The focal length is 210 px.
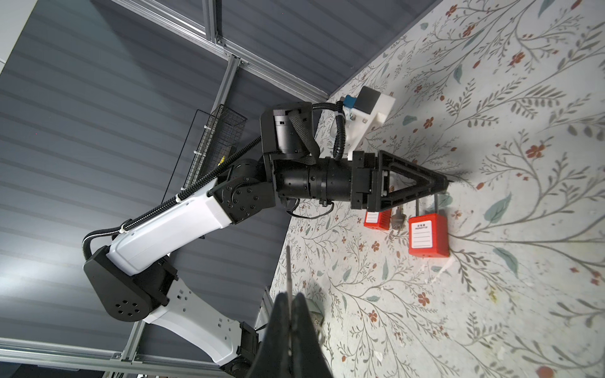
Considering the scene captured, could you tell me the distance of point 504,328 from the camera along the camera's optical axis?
0.602 ft

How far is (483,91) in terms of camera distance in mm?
264

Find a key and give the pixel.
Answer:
(288, 275)

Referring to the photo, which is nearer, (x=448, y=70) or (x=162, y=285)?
(x=448, y=70)

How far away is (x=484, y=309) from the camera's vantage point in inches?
7.85

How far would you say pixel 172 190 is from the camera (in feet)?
2.346

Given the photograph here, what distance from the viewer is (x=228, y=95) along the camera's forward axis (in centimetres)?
78.4

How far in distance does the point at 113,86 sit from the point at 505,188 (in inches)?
37.34

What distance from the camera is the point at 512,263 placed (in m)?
0.191

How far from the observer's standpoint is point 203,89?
0.750m

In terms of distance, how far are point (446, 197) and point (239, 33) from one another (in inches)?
29.44

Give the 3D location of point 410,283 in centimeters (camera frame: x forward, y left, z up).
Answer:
(27.5, -15.4, -12.0)

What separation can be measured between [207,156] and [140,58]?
358 mm

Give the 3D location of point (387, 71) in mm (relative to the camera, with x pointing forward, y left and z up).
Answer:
(482, -218, 242)

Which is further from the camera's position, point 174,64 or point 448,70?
point 174,64

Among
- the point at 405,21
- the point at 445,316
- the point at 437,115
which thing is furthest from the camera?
the point at 405,21

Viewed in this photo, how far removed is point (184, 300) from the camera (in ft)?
1.274

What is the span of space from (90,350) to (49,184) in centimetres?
48.1
